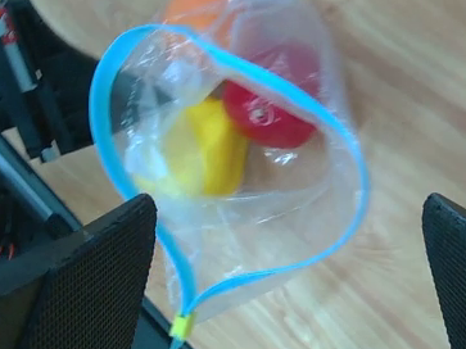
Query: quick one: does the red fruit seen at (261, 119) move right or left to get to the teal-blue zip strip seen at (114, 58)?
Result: left
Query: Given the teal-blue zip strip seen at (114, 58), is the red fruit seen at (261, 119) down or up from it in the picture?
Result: down
